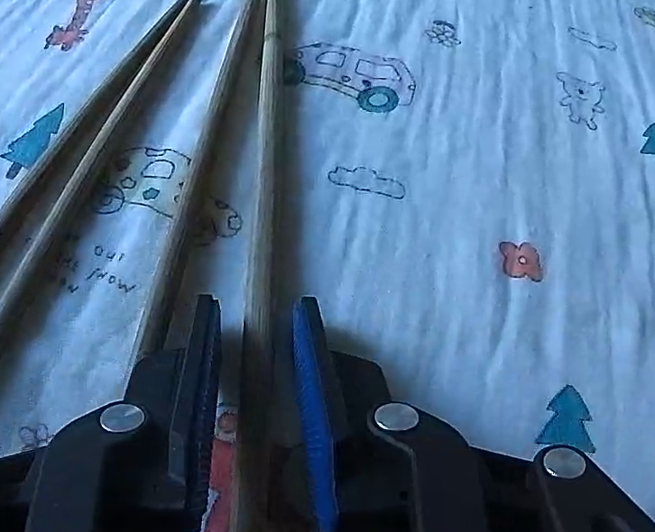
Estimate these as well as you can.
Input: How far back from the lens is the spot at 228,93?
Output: about 169 mm
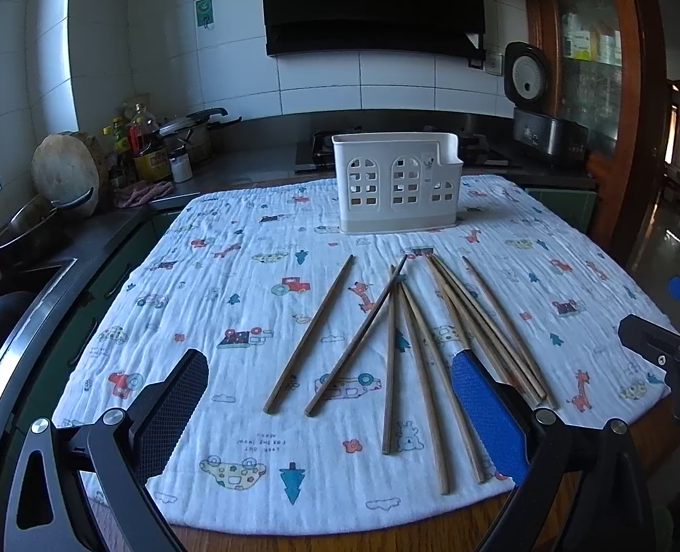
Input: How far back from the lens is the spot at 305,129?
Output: about 1129 mm
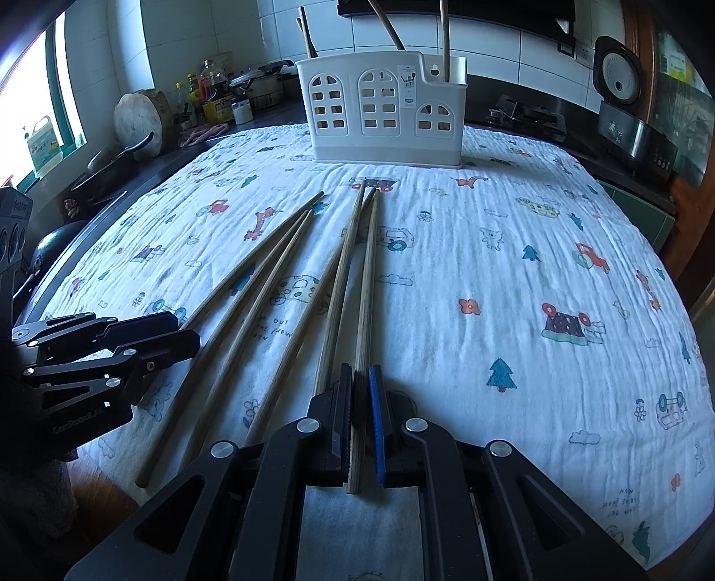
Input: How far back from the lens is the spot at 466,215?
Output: about 213 mm
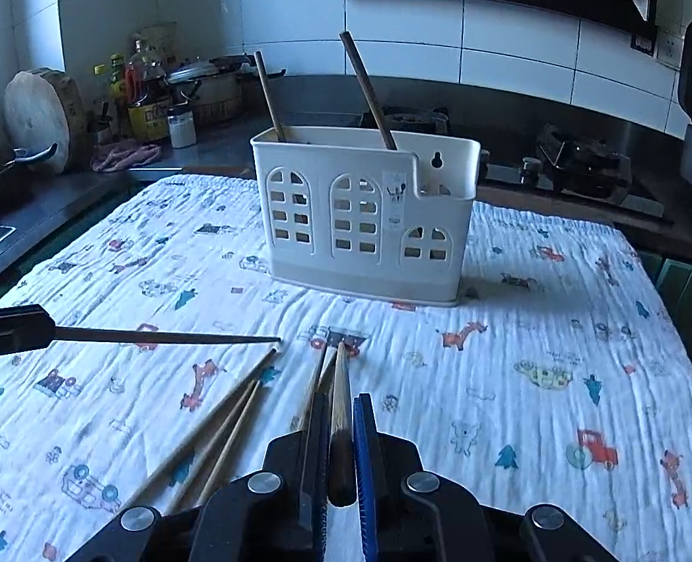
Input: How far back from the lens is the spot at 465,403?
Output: about 276 mm
